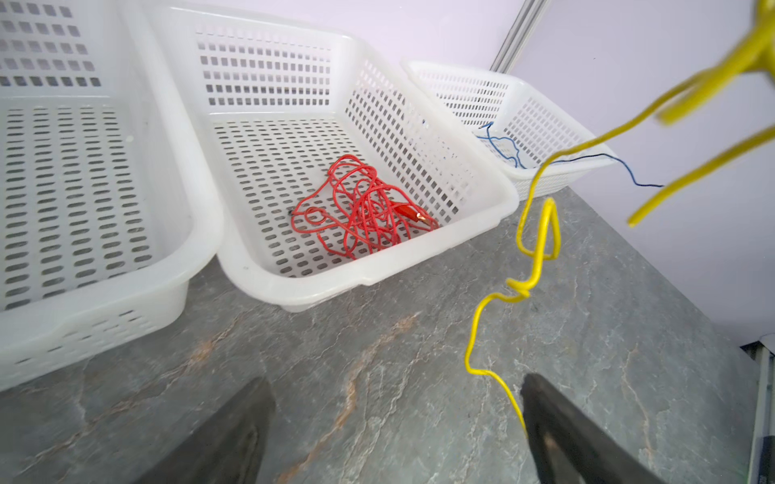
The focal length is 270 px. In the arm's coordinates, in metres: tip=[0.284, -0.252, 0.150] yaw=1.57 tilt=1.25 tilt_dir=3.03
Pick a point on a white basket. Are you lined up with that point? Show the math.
White basket: at (111, 229)
Spot straight below the gripper: (327, 457)
Gap right in the picture ≈ -0.195 m
Gap up in the picture ≈ 0.129 m
Picture right, in the arm's axes = (cos(yaw), sin(yaw)) = (cos(1.57), sin(1.57)) = (0.001, 1.000)
Picture up, in the arm's axes = (-sin(yaw), cos(yaw)) = (-1.000, 0.001)
Move = gap right · picture right + gap up · picture up = -0.195 · (0.001, 1.000) + 0.129 · (-1.000, 0.001) = (-0.129, -0.195) m
Goal = tip + move = (0.284, -0.252) + (-0.129, -0.195) = (0.155, -0.447) m
Distance to move = √((-0.129)² + (-0.195)²) = 0.234 m
Lined up (within 0.02 m)? 0.234 ≥ 0.02, so no
